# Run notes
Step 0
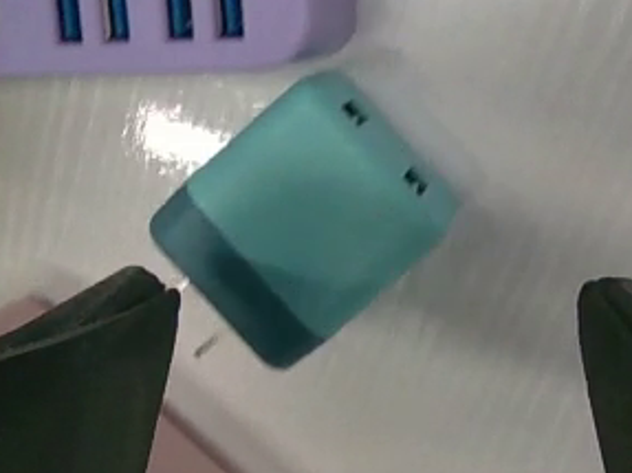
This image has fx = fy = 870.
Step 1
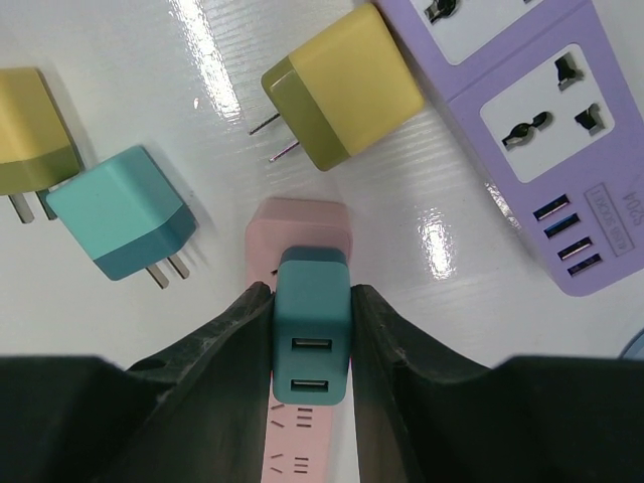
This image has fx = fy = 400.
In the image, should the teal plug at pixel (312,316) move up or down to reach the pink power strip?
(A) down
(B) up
B
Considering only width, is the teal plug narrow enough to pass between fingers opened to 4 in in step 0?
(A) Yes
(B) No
A
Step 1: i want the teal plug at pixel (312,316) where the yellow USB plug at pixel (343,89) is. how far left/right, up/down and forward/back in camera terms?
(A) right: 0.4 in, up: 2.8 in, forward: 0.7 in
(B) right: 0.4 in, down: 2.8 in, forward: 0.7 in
A
